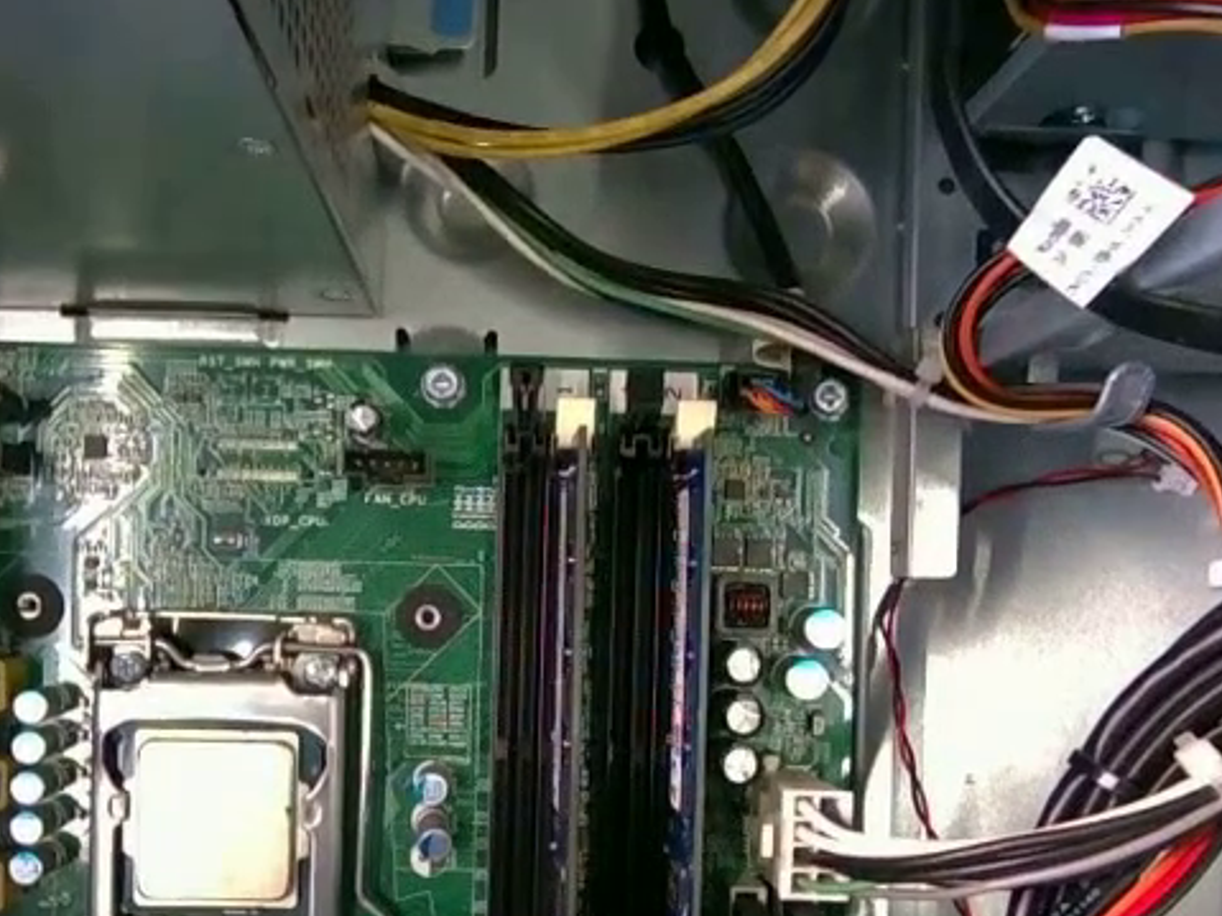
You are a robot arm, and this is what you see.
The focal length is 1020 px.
From where this photo was taken, how far away is the green motherboard in metres?
Answer: 0.190
Measured side to side, is the processor socket larger than 0.01 m? (yes/no)
Answer: yes
What is the distance between the camera and the similar stick in metres?
Answer: 0.172
